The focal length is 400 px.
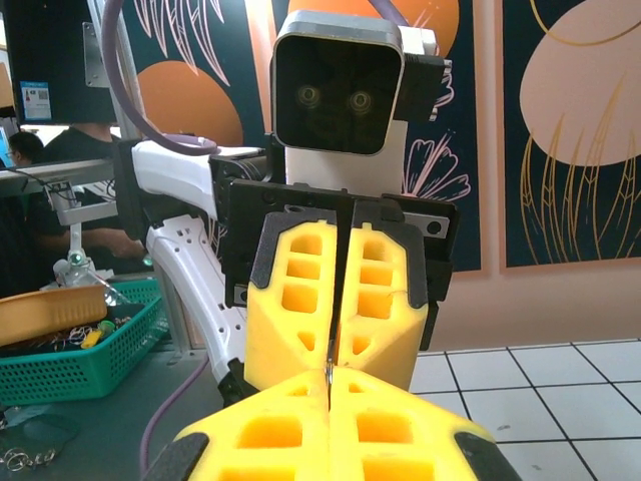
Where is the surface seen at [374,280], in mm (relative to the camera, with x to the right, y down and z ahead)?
(17, 11, 128)

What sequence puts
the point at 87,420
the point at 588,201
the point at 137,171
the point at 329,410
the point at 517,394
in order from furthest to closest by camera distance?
the point at 588,201
the point at 87,420
the point at 517,394
the point at 137,171
the point at 329,410

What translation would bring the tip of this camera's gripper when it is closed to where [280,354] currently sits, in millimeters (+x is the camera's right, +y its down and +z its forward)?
(-13, -5, 13)

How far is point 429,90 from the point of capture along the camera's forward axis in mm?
142

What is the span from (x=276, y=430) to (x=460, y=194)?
660 millimetres

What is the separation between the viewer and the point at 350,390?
0.08 m

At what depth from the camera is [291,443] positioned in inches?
2.82

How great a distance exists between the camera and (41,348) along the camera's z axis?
0.64 metres

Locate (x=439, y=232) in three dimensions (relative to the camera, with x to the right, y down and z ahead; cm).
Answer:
(5.2, -0.5, 17.3)

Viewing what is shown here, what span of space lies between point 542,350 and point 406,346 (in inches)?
24.96

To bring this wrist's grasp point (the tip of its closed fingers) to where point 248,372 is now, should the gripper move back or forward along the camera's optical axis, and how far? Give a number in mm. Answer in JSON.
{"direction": "forward", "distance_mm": 28}

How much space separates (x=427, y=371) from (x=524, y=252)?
0.27m

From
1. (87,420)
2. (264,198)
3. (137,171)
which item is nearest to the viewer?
(264,198)

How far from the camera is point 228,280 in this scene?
17.8 centimetres

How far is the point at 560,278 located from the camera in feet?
2.25

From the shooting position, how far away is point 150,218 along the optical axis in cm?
45.5

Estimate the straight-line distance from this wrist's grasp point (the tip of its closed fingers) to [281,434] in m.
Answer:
0.02

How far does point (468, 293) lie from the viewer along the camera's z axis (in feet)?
2.33

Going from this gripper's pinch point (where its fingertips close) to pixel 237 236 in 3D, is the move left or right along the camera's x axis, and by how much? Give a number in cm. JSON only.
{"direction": "left", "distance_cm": 3.7}

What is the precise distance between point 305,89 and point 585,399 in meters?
0.57

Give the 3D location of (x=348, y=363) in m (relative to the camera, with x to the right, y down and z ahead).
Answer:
(0.007, 0.030, 0.100)

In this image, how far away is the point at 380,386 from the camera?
3.13 inches

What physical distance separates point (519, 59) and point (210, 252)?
547mm

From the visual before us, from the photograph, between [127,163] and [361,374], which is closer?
[361,374]

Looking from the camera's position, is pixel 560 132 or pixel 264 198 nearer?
pixel 264 198

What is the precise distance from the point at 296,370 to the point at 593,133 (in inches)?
28.24

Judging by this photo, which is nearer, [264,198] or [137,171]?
[264,198]
